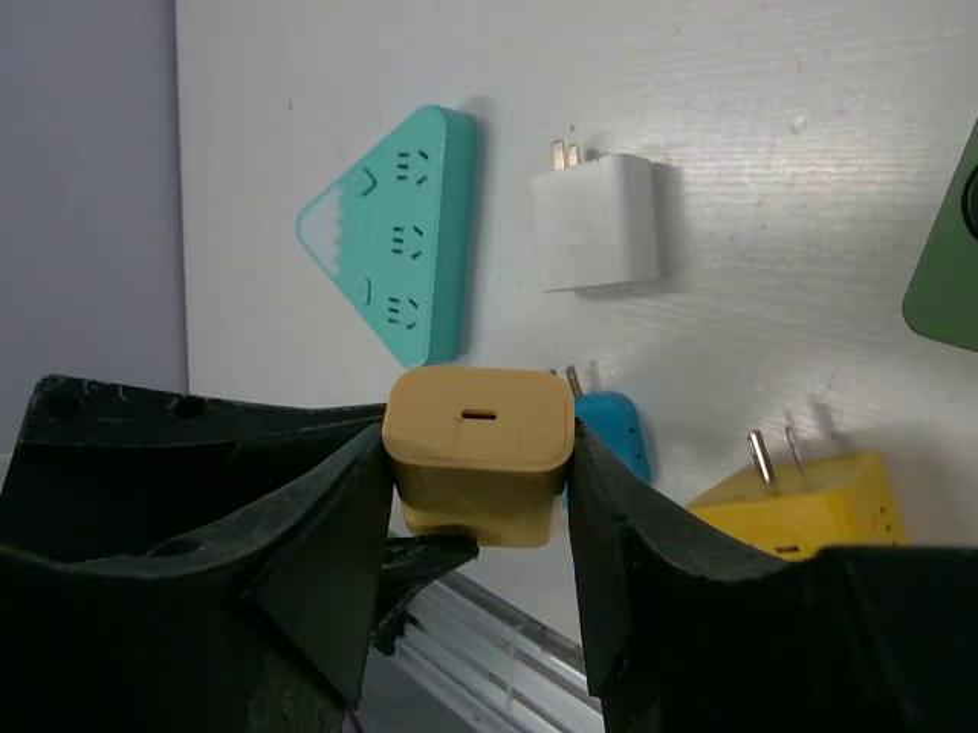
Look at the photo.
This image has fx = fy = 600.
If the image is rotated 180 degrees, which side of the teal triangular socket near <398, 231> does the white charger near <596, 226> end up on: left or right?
left
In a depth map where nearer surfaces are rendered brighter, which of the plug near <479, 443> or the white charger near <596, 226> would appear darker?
the white charger
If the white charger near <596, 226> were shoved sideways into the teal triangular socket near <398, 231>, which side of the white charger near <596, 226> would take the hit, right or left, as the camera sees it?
left
